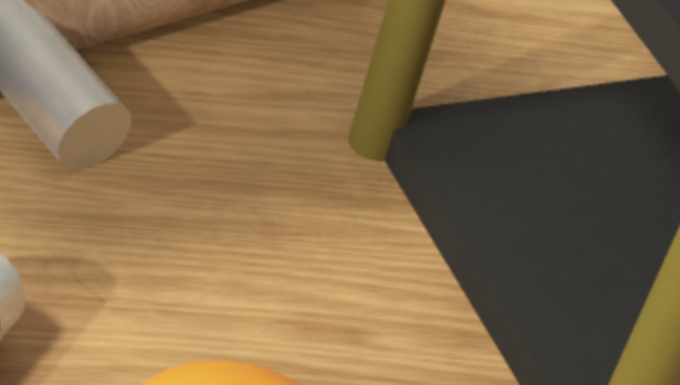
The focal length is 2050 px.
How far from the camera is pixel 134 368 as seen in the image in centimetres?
59.3

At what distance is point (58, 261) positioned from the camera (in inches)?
24.32

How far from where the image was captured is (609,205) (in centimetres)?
66.9

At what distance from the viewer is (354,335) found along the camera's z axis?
24.46 inches

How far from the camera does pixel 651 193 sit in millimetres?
678

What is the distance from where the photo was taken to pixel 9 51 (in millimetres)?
648

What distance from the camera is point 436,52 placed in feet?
2.40
